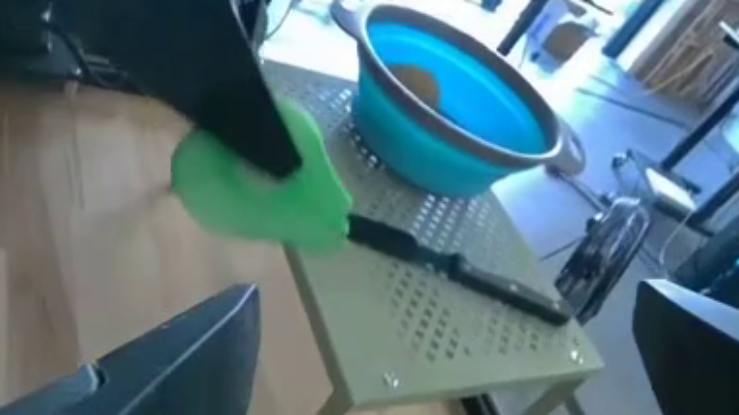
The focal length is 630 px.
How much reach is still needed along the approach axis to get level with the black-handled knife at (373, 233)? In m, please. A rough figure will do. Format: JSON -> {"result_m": 0.30}
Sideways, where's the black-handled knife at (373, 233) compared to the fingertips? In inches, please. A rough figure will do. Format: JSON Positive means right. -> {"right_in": -1}
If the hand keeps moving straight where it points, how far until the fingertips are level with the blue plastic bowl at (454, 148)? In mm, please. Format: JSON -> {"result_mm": 335}
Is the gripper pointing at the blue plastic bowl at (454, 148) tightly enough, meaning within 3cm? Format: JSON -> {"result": false}
